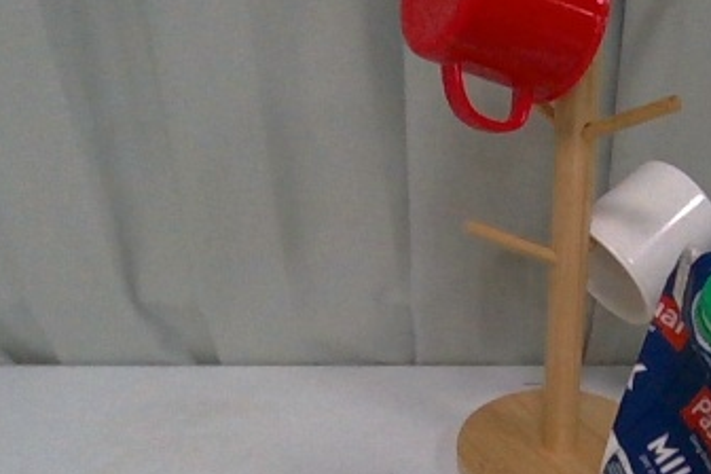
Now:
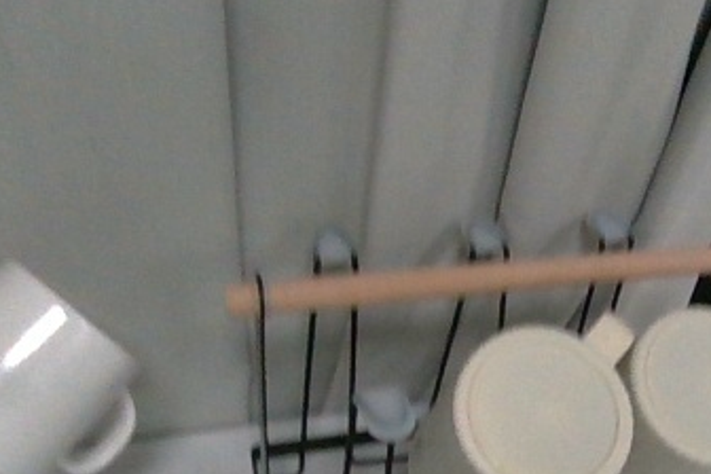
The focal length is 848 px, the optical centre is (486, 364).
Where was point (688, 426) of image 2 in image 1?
out of view
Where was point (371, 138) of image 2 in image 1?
out of view
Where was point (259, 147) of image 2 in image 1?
out of view
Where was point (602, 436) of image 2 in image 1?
out of view
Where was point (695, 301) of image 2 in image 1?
out of view
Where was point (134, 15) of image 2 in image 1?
out of view
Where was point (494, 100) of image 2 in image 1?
out of view
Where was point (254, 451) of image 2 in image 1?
out of view
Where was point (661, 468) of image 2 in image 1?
out of view
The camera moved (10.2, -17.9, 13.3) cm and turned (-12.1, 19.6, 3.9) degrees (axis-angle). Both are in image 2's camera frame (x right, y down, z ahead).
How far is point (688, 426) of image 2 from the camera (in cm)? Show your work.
Same point in image 1: out of view, so can't triangulate
Estimated depth: about 34.5 cm
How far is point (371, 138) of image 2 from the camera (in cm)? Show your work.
Same point in image 1: out of view, so can't triangulate
Estimated depth: about 37.6 cm
